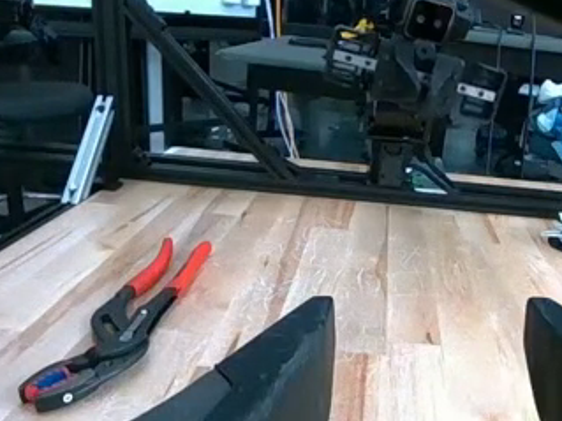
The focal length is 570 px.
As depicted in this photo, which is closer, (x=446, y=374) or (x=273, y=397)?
(x=273, y=397)

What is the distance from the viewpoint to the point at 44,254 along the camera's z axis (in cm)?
57.4

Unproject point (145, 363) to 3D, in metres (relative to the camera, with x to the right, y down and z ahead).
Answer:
(-0.091, 0.106, 0.411)

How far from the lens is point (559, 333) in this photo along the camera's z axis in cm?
8.0

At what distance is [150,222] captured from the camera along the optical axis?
0.660 metres

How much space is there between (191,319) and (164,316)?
2.2cm

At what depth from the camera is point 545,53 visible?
948mm

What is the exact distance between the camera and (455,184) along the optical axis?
0.786m

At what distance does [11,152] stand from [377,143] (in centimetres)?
50.2

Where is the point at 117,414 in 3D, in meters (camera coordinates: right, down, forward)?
(-0.097, 0.124, 0.362)

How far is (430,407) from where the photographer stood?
0.362 meters

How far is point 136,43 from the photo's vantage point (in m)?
0.781

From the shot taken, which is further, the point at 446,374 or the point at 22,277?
the point at 22,277

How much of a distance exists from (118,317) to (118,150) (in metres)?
0.393

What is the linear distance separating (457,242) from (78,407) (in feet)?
1.406

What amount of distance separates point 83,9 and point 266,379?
9.792 feet

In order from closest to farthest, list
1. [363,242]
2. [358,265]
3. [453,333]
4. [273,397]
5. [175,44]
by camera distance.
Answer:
1. [273,397]
2. [453,333]
3. [358,265]
4. [363,242]
5. [175,44]

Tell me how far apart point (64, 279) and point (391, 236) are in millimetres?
332

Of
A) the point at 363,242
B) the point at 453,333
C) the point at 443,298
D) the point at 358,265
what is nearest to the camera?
the point at 453,333

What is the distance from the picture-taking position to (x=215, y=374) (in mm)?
76

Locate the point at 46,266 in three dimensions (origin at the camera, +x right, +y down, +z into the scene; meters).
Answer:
(-0.205, 0.051, 0.550)

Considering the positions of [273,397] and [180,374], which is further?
[180,374]

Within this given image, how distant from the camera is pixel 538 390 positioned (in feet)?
0.295
